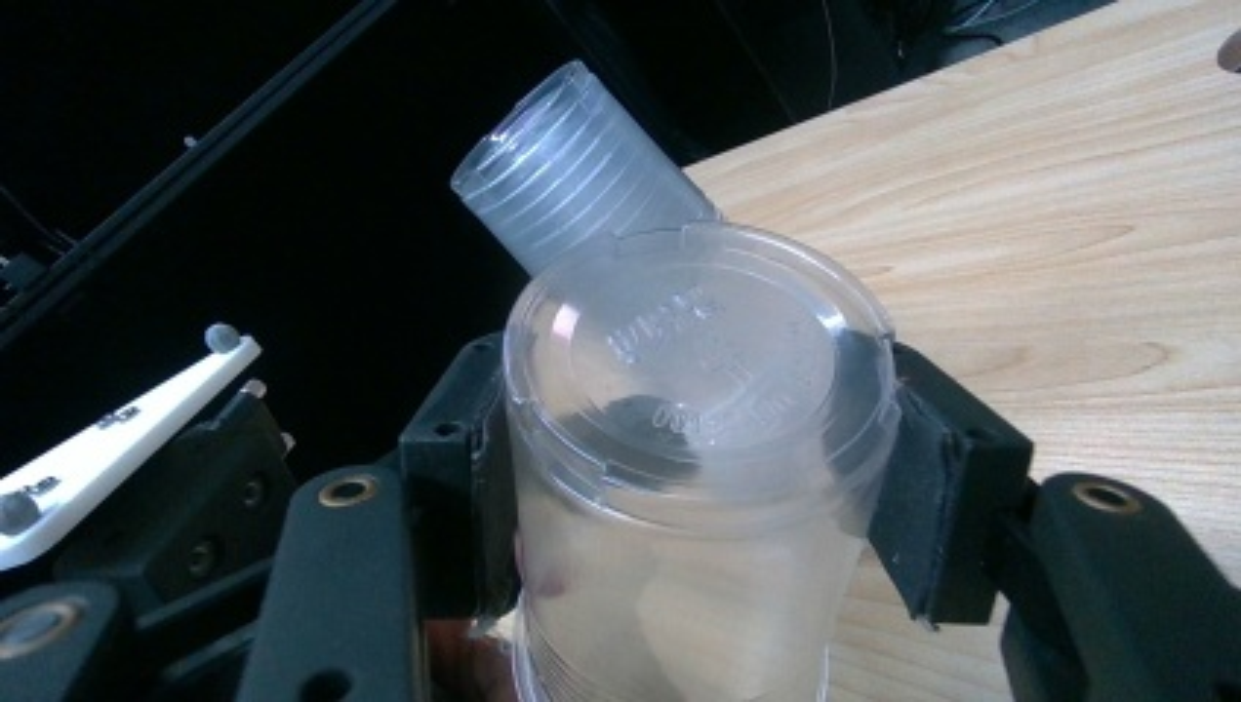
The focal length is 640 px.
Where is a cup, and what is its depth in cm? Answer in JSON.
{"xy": [700, 381], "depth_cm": 9.2}
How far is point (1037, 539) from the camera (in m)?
0.072
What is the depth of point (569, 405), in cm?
8.8
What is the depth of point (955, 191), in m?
0.329
